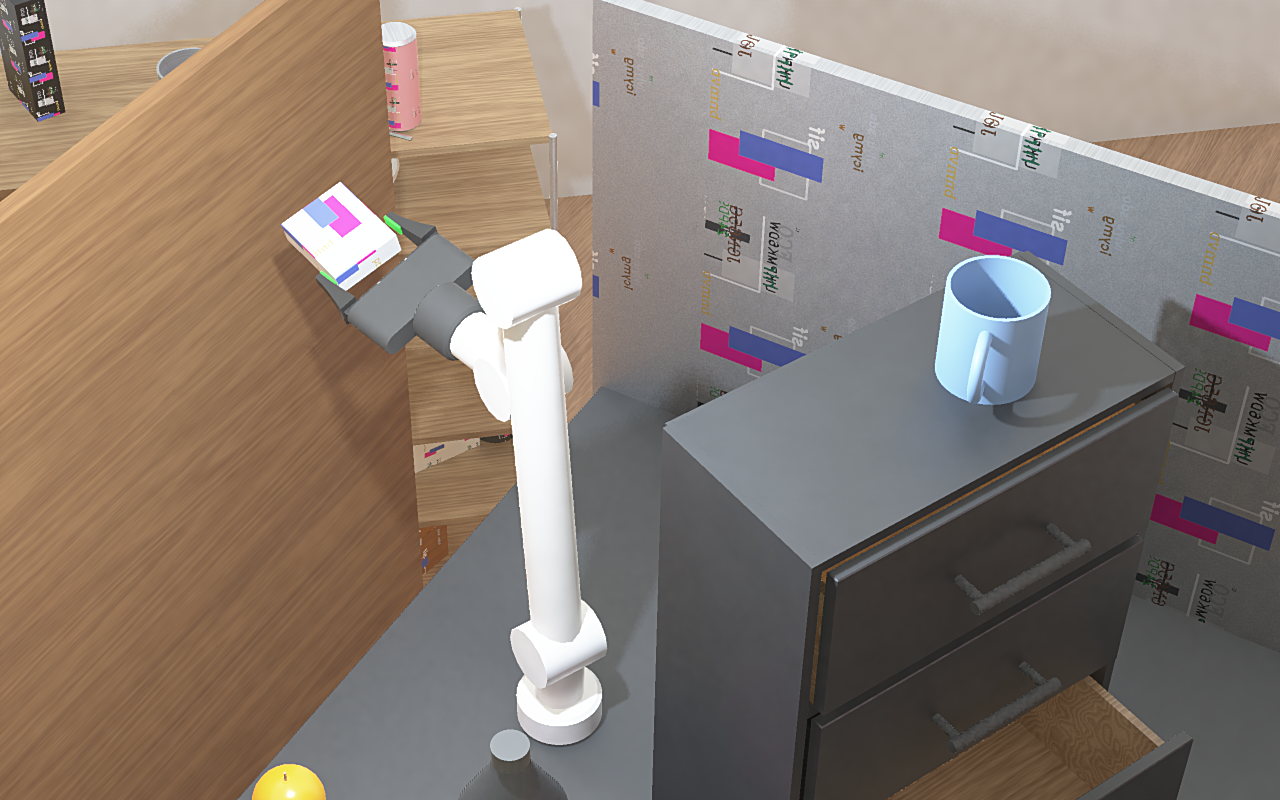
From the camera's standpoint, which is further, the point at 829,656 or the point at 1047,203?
the point at 1047,203

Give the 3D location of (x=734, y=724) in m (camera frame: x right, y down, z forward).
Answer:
(0.075, 0.257, 1.767)

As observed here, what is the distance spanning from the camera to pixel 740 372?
7.601 feet

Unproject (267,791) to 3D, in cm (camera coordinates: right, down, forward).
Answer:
(-32.7, 34.4, 195.5)

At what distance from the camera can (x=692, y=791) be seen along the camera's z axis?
1887mm

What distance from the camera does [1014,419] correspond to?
168.0cm

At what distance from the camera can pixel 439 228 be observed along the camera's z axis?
2.92 meters

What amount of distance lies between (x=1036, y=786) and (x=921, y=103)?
627 mm

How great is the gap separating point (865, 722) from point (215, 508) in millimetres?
901

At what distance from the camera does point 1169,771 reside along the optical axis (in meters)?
1.89

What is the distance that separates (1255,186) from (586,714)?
2.49 m

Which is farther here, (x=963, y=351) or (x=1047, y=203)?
(x=1047, y=203)

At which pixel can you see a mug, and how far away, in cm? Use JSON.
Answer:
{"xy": [990, 344], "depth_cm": 163.9}

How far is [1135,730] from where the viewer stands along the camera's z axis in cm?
193.0

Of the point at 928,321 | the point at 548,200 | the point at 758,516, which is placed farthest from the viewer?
the point at 548,200

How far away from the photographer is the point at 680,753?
73.88 inches

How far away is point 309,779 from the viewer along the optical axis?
196.7 cm

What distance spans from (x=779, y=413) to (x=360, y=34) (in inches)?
32.00
